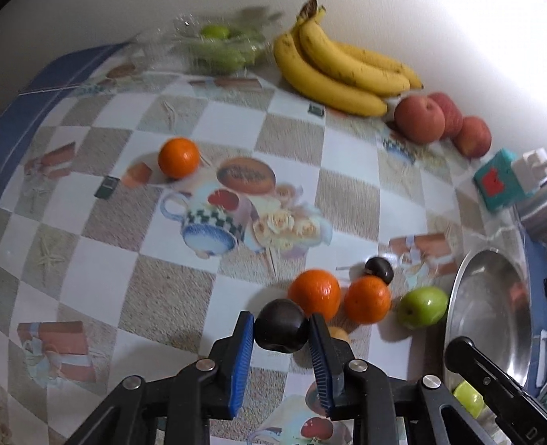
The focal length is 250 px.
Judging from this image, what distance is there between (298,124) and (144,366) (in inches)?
10.68

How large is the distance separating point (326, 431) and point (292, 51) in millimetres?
398

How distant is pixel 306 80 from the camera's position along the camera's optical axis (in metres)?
0.27

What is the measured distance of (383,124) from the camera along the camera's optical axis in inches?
11.83

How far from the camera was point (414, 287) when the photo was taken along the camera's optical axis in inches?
7.97

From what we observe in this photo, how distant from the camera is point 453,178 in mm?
286

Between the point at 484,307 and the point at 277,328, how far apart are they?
0.28 meters

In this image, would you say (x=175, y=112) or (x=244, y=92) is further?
(x=244, y=92)

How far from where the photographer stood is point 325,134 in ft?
0.85

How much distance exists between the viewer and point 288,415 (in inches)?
5.49

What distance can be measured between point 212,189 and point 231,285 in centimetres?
8.5

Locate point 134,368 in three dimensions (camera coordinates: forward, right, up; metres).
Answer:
(0.136, -0.103, -0.103)

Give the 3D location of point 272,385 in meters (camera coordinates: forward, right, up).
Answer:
(0.149, -0.001, -0.116)

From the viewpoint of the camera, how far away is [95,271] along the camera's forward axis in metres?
0.16

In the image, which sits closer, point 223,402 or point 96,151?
point 223,402

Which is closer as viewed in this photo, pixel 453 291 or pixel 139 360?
pixel 139 360

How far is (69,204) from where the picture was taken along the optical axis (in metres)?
0.18
